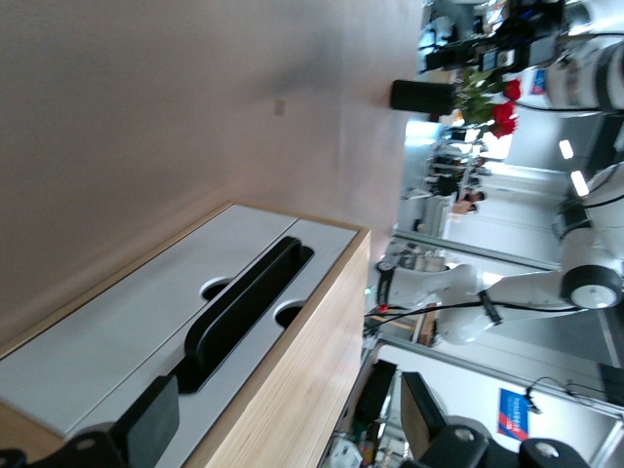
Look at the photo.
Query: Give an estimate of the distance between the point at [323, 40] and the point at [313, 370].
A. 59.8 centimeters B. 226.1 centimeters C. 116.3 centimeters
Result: A
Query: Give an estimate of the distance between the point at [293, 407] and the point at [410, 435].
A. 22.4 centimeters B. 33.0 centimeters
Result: A
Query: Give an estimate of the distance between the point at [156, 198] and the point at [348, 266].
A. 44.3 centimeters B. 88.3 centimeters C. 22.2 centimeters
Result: C
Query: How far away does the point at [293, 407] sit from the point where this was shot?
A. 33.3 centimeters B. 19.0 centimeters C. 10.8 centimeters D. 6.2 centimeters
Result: A
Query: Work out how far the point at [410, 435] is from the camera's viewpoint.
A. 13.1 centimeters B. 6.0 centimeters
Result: A
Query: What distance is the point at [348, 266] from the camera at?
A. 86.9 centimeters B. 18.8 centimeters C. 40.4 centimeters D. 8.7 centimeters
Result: C
